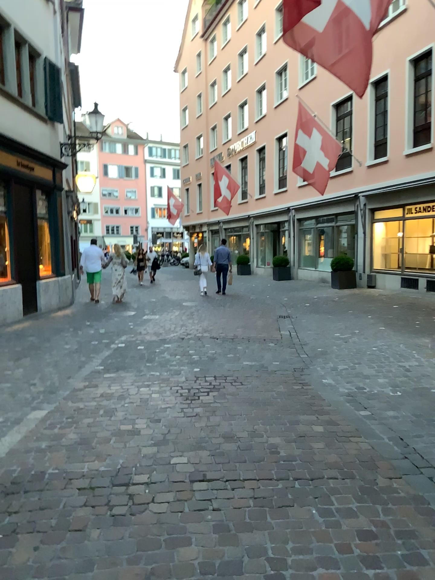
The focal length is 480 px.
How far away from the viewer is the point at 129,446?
3.38m

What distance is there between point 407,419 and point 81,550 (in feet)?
8.85

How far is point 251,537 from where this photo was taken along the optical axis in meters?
2.26

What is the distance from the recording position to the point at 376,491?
2697 millimetres

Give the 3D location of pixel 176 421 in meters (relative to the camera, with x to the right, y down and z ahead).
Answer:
(-0.32, 1.09, 3.84)

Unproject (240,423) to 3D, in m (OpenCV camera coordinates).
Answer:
(0.18, 1.09, 3.78)

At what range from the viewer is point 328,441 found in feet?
11.2

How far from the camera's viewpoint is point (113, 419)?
391 centimetres

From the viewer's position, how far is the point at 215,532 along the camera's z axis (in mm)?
2299

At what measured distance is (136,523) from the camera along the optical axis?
2400 millimetres

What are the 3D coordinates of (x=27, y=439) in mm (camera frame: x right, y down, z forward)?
(-1398, 1150, 3570)

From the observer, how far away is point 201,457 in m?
3.16

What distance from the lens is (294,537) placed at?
2264 mm

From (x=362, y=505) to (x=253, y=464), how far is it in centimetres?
73
